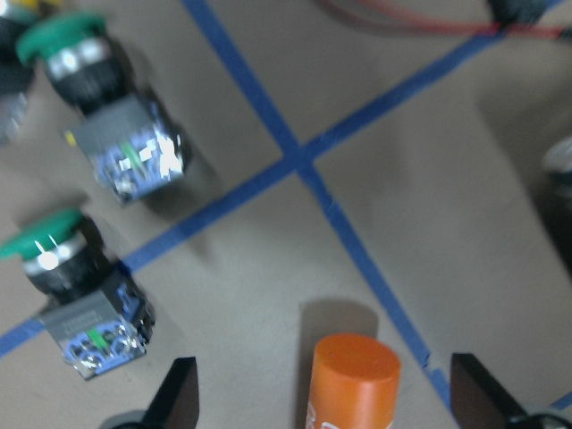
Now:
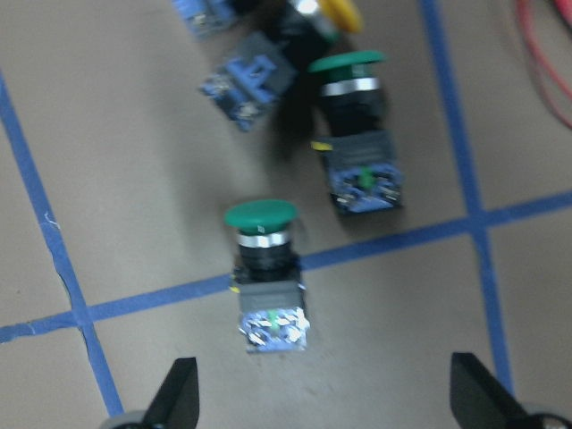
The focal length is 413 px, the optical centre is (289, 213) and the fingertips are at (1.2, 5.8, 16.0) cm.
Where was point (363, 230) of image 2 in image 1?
[178, 207]
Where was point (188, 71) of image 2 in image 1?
out of view
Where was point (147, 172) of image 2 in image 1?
out of view
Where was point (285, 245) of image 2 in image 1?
[79, 255]
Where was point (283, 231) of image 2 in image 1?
[69, 240]
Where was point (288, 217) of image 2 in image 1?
[65, 224]
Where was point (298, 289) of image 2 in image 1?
[114, 296]
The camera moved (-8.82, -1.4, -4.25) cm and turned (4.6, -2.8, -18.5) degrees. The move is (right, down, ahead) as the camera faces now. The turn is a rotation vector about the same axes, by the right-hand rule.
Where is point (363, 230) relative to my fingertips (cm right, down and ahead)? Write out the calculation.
In image 1: (178, 207)
Lens distortion: small
Without the rotation = (178, 207) rotated by (-4.6, 2.8, 18.5) degrees = (201, 208)
Shift in x = 201 − 363 = -162 px
Pixels from centre = 201 − 289 = -88 px
Depth = (focal length × move right − pixels from centre × move ahead) / shift = (413 × (-8.82) − (-88) × (-4.25)) / (-162) = (-3642.66 − 374) / (-162) = -4016.66 / (-162) = 24.8 cm
Right of the camera = (x − centre x) × depth / focal length = (363 − 289) × 24.8 / 413 = 4.4 cm
Down from the camera = (y − centre y) × depth / focal length = (230 − 213) × 24.8 / 413 = 1.0 cm
Offset = (right, down, depth) − fingertips = (4.4, 1.0, 24.8) − (1.2, 5.8, 16.0) = (3.2, -4.8, 8.8) cm
Would closing now pinch that exact spot? no
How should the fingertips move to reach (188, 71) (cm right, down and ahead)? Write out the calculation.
In image 1: out of view, so can't triangulate
Depth ≈ 23.8 cm
Right of the camera = (x − centre x) × depth / focal length = (188 − 289) × 23.8 / 413 = -5.8 cm
Down from the camera = (y − centre y) × depth / focal length = (71 − 213) × 23.8 / 413 = -8.2 cm
Offset = (right, down, depth) − fingertips = (-5.8, -8.2, 23.8) − (1.2, 5.8, 16.0) = (-7.0, -14.0, 7.8) cm
Would closing now pinch that exact spot? no
